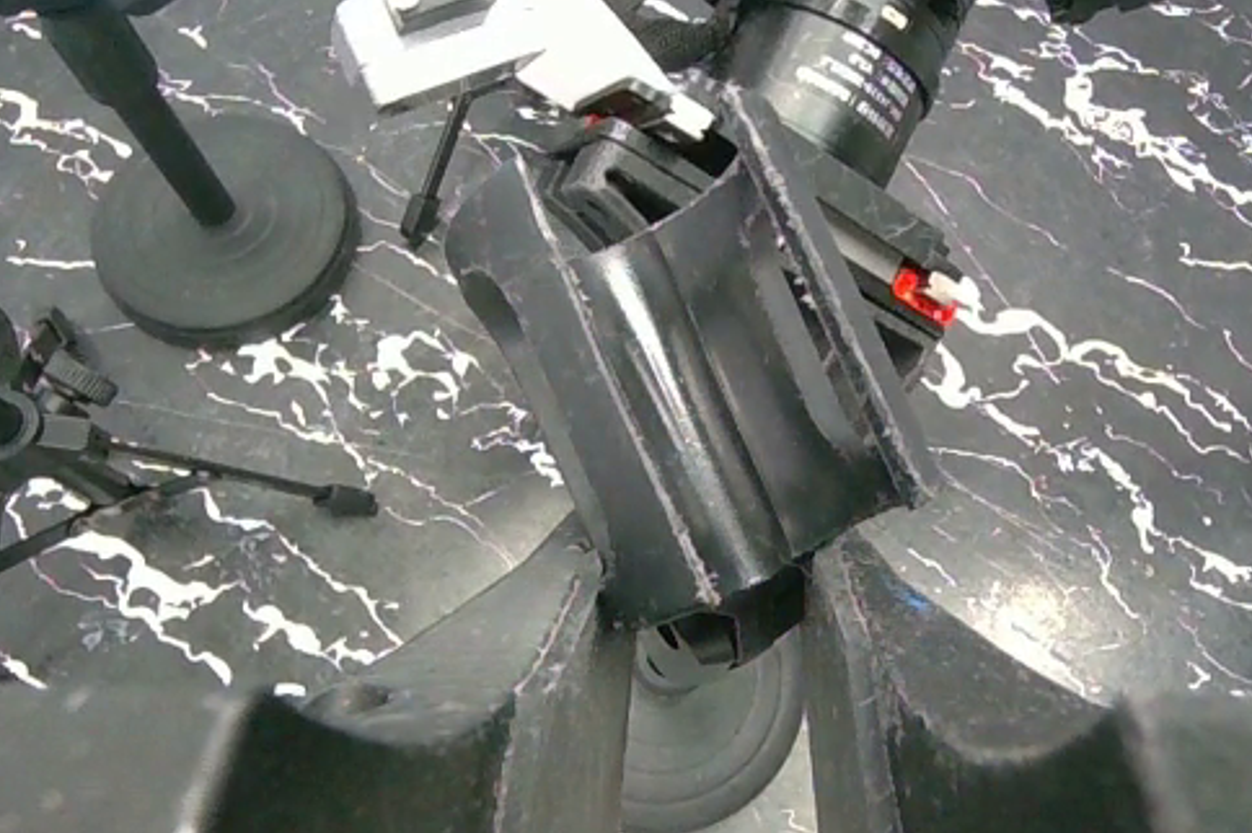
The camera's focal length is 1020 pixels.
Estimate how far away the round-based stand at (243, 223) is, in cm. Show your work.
Physical size ≈ 10.7 cm
Edges: (122, 310), (333, 160)
Size in pixels = √((333 - 122)² + (310 - 160)²) = 259 px
Depth = focal length × physical size / size in pixels = 1020 × 10.7 / 259 = 42.1 cm
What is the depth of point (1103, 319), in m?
0.48
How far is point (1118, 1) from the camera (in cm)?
23.1
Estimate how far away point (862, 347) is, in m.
0.11
